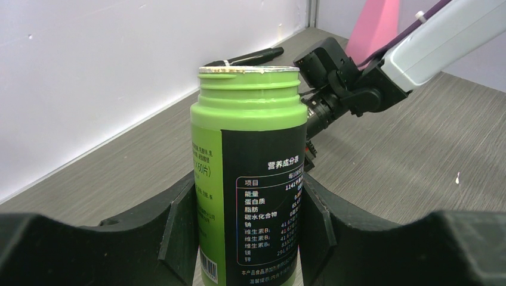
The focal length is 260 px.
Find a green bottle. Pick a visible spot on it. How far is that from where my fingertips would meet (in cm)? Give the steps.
Where the fingertips would meet: at (247, 175), depth ≈ 14.9 cm
Green bottle: at (248, 111), depth ≈ 9.2 cm
Ahead = object depth - fingertip depth = 9.2 - 14.9 = -5.7 cm
Right of the fingertips ≈ 0.2 cm
Down from the fingertips ≈ -3.0 cm
Distance = sqrt(ahead^2 + right^2 + down^2) = sqrt((-5.7)^2 + 0.2^2 + (-3.0)^2) = 6.4 cm
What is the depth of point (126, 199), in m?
0.466
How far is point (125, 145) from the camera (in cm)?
56.0
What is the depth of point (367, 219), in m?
0.075
